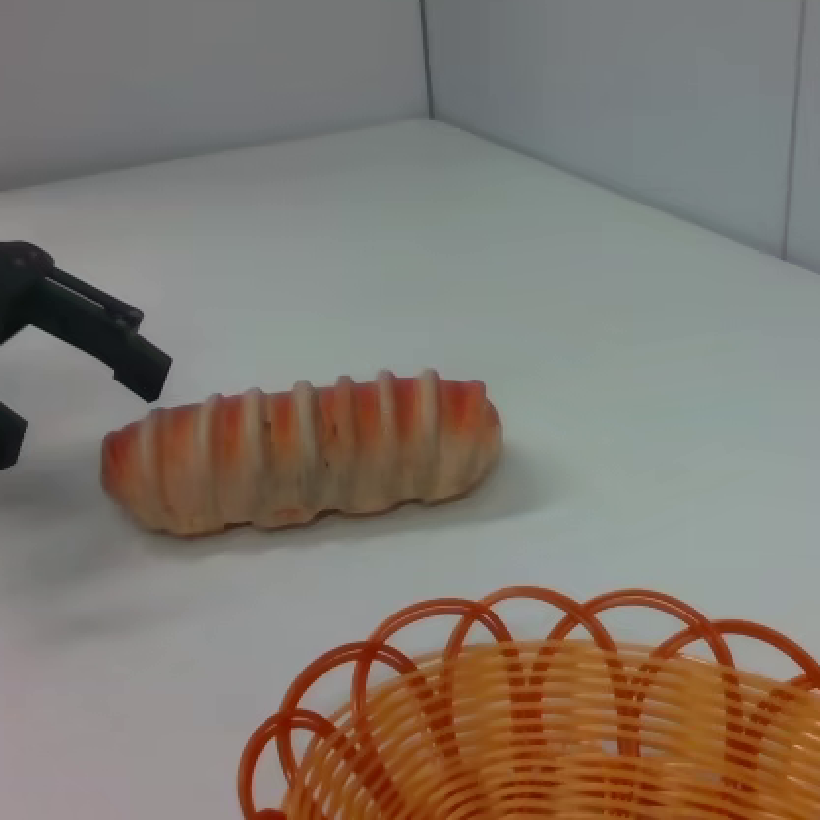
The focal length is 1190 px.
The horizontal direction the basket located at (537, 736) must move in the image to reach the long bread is left.
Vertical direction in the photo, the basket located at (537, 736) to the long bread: up.
